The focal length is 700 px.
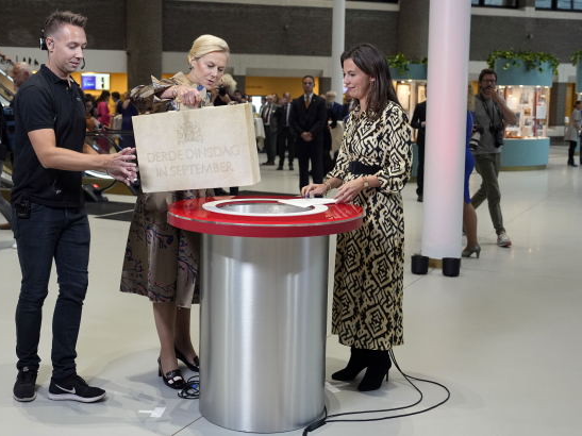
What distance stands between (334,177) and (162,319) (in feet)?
3.38

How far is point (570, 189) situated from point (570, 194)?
1.96ft

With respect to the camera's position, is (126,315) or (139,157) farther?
(126,315)

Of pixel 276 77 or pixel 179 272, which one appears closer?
pixel 179 272

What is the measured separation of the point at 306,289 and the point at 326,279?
0.14 metres

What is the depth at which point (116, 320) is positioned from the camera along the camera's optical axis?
4240mm

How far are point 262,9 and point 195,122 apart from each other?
829 inches

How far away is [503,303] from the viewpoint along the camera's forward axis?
188 inches

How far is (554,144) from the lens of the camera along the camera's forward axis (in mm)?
25557

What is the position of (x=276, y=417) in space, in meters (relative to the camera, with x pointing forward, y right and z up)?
(2.71, -0.06, -0.77)

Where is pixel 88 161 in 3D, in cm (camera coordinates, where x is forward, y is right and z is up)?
(266, -77, 22)

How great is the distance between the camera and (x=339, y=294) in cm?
325

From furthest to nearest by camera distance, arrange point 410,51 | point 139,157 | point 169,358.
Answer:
1. point 410,51
2. point 169,358
3. point 139,157

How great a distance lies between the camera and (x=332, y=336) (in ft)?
13.4

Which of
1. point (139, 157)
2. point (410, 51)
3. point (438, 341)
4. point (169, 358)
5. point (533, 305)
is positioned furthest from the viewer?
point (410, 51)

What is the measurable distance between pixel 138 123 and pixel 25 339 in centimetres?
109

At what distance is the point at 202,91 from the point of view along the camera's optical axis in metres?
3.03

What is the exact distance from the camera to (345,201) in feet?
9.86

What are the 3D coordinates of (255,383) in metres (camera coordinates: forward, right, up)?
(2.68, -0.13, -0.63)

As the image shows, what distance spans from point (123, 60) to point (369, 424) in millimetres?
20296

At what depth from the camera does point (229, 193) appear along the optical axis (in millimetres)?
10373

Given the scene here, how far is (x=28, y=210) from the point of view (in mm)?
2816

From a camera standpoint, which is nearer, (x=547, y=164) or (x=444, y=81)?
(x=444, y=81)
